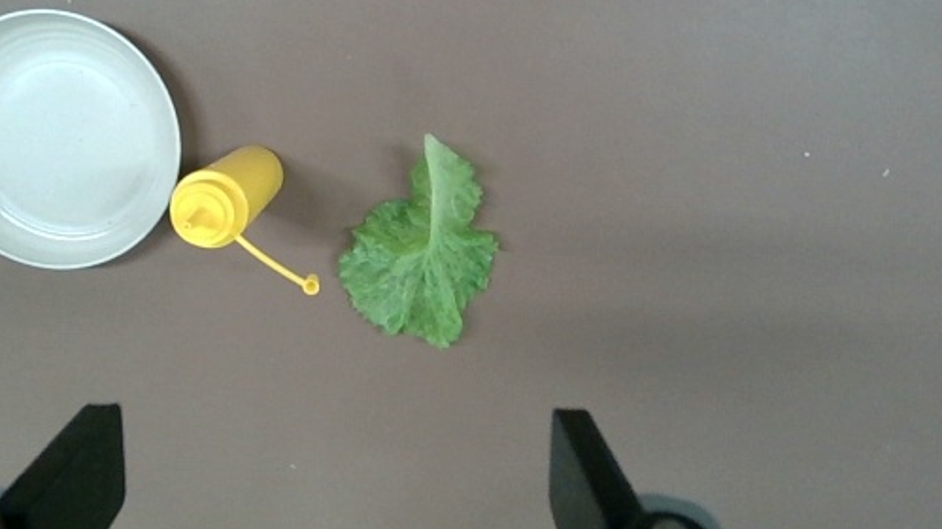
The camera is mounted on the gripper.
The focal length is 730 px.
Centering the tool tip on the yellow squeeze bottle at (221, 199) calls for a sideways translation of 8.6 cm to the left.
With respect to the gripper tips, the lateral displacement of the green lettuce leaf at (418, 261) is 3.5 cm to the right.
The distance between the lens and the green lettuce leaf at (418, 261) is 56.2 cm.
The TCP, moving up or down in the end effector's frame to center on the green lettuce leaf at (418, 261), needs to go 6.4 cm down.
